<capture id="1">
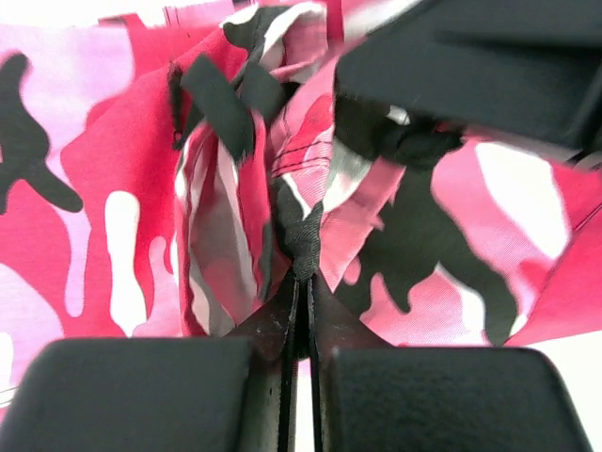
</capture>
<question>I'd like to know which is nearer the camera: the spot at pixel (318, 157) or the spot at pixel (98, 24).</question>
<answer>spot at pixel (318, 157)</answer>
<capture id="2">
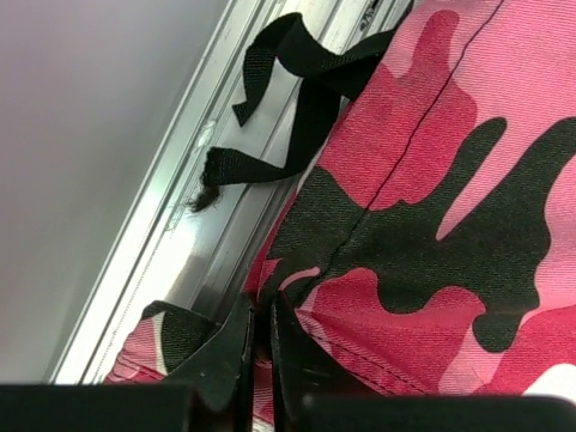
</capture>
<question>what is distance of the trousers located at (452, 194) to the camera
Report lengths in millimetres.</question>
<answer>155</answer>
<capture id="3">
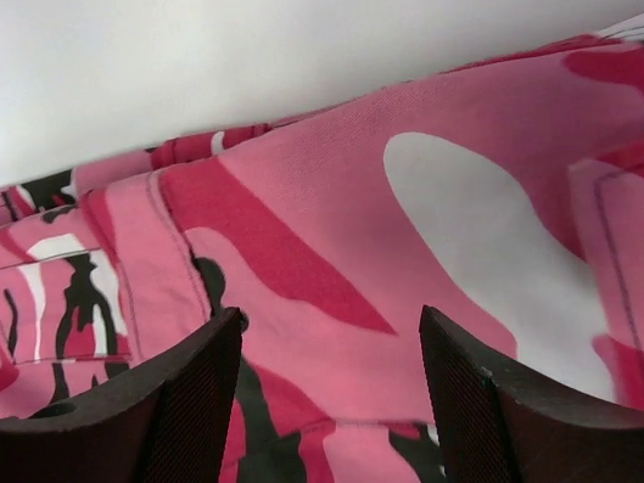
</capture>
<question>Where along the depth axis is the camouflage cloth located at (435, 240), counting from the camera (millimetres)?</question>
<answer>171</answer>
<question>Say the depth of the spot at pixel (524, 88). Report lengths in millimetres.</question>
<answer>144</answer>
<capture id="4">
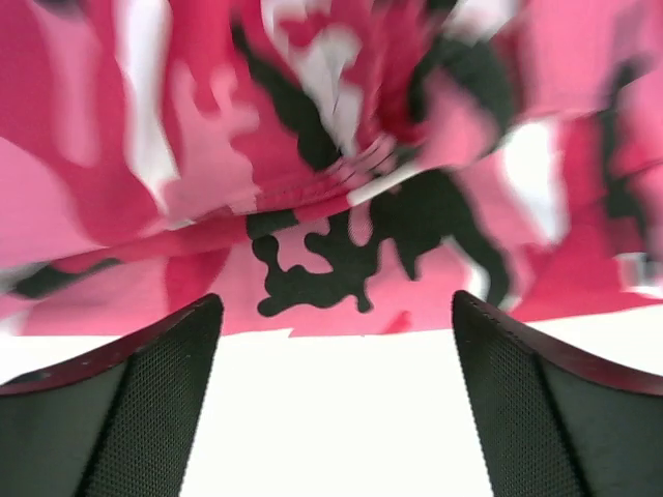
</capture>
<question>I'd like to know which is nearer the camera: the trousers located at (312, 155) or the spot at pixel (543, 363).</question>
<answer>spot at pixel (543, 363)</answer>
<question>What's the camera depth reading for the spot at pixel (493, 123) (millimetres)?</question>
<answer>157</answer>
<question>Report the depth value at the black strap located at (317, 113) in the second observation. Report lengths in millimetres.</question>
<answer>167</answer>
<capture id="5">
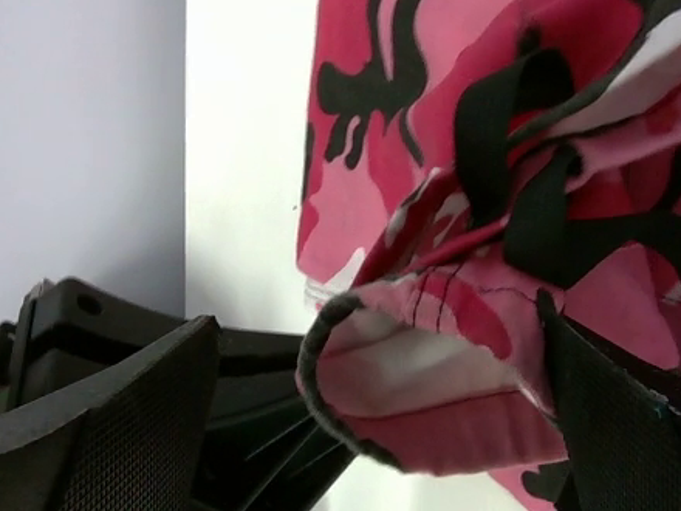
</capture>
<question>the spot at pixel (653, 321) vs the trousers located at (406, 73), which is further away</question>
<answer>trousers located at (406, 73)</answer>
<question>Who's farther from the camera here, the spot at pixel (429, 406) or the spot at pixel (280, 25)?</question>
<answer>spot at pixel (280, 25)</answer>
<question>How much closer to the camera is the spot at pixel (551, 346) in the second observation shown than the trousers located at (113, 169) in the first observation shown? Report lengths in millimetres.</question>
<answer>37</answer>
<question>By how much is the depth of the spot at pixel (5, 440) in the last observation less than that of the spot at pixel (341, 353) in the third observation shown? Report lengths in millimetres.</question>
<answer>128</answer>
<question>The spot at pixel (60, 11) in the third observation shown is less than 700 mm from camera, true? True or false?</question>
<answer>True.</answer>
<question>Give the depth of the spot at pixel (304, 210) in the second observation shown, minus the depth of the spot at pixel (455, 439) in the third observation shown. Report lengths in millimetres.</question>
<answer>42</answer>
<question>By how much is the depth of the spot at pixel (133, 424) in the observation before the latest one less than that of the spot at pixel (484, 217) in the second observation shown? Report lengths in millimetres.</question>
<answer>71</answer>
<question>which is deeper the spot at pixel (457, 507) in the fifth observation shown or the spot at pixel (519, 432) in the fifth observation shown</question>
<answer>spot at pixel (457, 507) in the fifth observation shown</answer>
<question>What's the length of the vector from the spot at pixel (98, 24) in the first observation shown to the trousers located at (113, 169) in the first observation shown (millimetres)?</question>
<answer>87</answer>
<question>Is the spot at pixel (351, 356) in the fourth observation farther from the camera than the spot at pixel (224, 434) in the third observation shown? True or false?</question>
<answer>True.</answer>
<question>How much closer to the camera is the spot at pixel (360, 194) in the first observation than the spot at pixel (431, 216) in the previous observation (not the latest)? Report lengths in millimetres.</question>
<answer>50</answer>
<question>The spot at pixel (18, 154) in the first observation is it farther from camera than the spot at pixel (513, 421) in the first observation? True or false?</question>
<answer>True.</answer>
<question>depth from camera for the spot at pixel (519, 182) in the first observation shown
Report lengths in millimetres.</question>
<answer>213</answer>
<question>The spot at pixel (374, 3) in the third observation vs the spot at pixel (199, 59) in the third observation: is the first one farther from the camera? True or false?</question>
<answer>False.</answer>
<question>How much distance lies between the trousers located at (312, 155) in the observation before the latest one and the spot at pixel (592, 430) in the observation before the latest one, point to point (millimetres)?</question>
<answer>150</answer>
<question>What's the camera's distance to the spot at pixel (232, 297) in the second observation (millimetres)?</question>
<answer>178</answer>
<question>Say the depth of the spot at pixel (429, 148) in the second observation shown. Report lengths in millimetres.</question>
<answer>153</answer>
